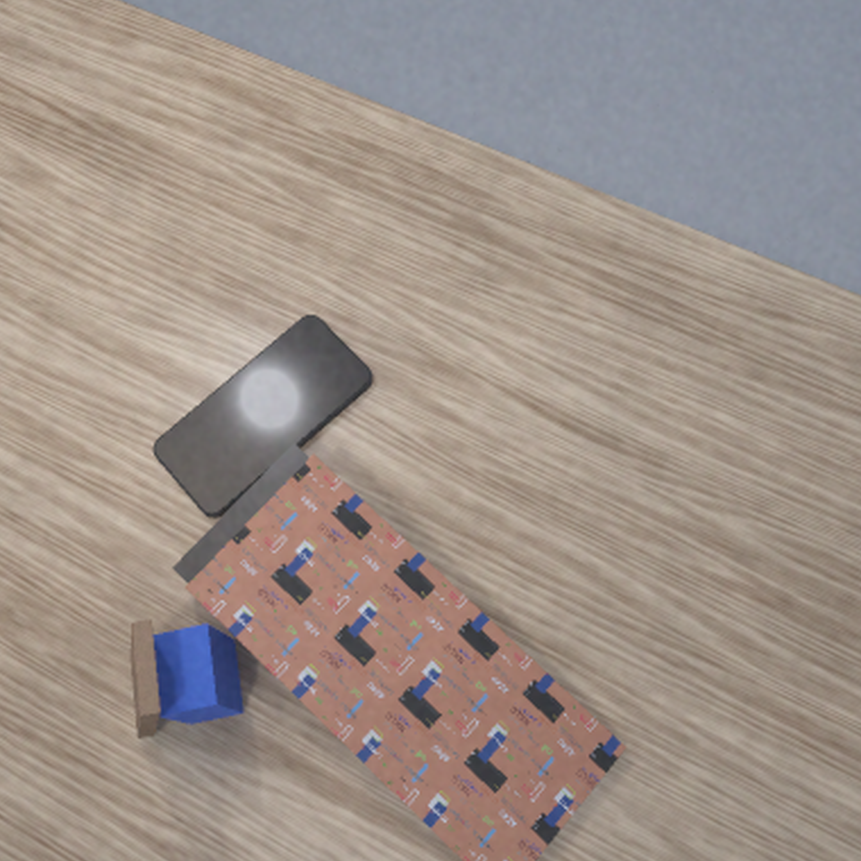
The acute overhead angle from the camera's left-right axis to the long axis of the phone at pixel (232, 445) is 43°.
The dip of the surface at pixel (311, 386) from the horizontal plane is 0°.
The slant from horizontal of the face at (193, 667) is 0°.
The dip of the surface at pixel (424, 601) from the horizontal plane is 11°.
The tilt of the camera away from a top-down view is 19°.
